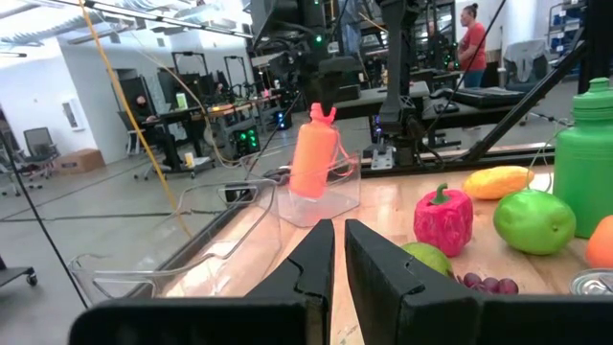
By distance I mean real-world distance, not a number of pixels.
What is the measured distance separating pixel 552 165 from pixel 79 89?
259.12 inches

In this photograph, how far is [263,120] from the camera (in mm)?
5138

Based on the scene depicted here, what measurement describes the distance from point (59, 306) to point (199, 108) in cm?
285.3

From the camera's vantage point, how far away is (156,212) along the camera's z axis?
10.270 feet

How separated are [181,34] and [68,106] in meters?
2.333

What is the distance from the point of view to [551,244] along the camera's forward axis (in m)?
0.351

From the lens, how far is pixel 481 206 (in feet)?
1.705

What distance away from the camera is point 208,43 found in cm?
537.1

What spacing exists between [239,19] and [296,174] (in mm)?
5638

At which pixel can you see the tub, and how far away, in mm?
(335, 195), 603 mm

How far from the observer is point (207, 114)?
4.132m

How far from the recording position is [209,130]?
422.4 centimetres

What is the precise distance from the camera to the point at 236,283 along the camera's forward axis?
16.20 inches

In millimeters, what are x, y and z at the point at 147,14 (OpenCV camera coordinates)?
(-2538, -2516, 4812)

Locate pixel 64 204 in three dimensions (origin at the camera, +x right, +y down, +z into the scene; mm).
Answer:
(-3107, 371, 3902)

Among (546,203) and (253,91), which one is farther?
(253,91)

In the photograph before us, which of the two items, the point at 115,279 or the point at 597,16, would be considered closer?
the point at 115,279

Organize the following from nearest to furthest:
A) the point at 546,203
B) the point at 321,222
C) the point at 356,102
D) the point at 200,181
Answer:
the point at 321,222 → the point at 546,203 → the point at 356,102 → the point at 200,181
